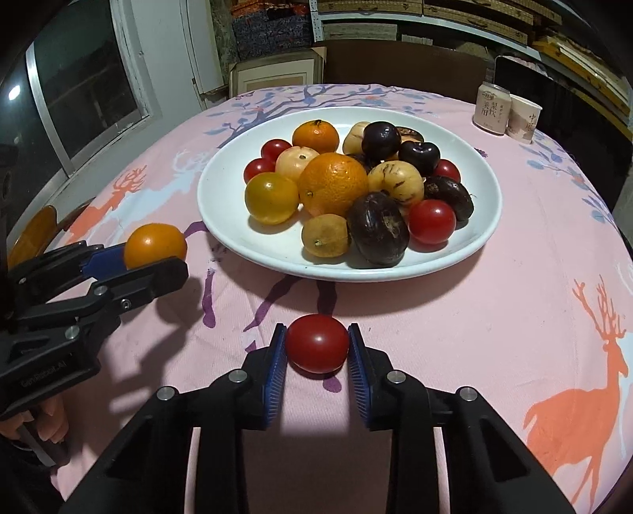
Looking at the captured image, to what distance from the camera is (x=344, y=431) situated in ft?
0.324

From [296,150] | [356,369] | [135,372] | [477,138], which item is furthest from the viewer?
[477,138]

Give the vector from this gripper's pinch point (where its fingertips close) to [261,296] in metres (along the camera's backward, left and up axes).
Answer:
(-0.020, 0.037, 0.020)

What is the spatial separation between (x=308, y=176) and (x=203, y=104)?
156.8 centimetres

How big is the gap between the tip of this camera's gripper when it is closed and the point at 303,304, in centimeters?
2.4

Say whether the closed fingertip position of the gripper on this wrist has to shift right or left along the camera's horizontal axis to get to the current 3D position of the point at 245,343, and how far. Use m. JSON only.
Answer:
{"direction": "left", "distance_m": 0.043}

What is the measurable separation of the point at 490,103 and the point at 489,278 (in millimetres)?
352

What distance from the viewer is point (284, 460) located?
9.2 centimetres

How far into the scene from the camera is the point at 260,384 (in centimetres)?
7.8

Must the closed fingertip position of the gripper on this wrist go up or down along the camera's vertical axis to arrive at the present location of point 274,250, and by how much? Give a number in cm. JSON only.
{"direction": "up", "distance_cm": 4.9}

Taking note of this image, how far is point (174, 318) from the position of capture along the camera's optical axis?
0.472 feet

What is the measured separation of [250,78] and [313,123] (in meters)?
1.418

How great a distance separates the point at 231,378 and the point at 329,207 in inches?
4.19

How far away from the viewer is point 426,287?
142mm

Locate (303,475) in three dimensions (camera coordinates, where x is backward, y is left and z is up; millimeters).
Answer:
(-86, 7, -99)

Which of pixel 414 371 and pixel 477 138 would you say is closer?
pixel 414 371

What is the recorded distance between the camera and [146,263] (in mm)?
103

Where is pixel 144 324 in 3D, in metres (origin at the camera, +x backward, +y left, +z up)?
(-0.142, 0.127, -0.040)

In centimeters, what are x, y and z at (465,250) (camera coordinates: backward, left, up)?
(-11.1, -7.8, 1.0)

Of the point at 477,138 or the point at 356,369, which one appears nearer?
the point at 356,369

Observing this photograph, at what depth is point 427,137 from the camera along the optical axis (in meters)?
0.222

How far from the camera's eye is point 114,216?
0.231 m

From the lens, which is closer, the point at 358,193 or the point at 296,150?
the point at 358,193

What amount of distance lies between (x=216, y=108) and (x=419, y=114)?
0.460 meters

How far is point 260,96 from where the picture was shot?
0.471 m

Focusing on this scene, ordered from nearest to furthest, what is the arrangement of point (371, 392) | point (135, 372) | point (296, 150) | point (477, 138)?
point (371, 392) → point (135, 372) → point (296, 150) → point (477, 138)

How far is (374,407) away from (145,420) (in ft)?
0.246
